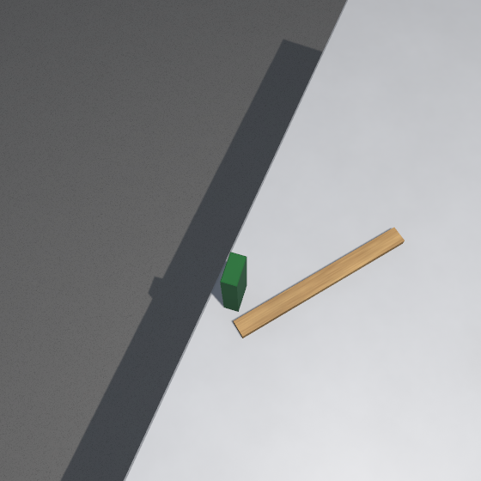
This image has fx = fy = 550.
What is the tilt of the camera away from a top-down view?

~23°

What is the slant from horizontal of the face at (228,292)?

~90°

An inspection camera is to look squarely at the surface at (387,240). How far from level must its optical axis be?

~90°

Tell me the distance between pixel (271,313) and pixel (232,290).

~69 mm

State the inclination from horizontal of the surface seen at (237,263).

~0°

